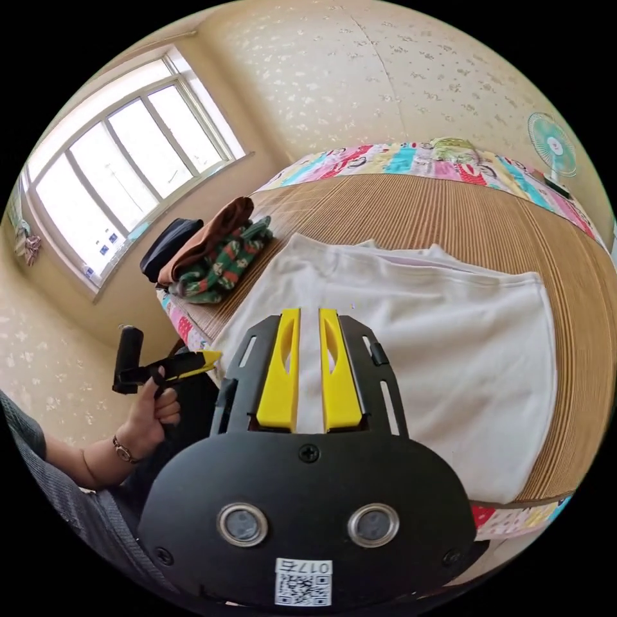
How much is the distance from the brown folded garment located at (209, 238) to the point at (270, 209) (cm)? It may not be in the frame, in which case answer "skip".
44.6

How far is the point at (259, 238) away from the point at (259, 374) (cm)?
50.7

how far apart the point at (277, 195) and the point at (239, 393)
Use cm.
103.8

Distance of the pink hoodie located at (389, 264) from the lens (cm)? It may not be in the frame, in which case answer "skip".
skip

